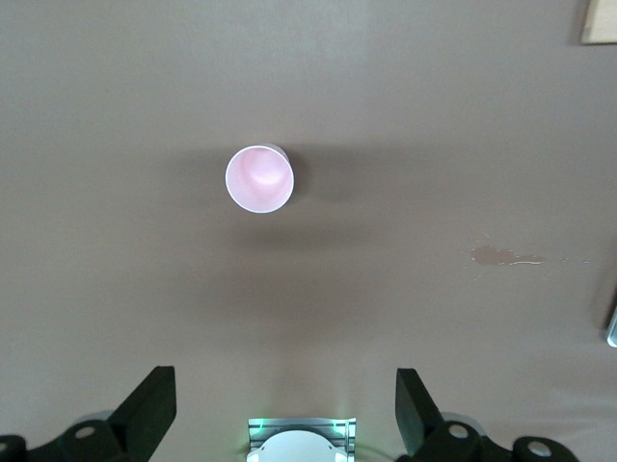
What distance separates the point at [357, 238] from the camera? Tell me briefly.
Estimated at 0.537 metres.
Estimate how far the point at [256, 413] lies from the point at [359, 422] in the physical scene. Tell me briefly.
Roughly 0.188 metres.
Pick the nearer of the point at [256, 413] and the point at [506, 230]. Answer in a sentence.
It looks like the point at [506, 230] is nearer.
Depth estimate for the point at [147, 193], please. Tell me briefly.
Approximately 0.507 metres.
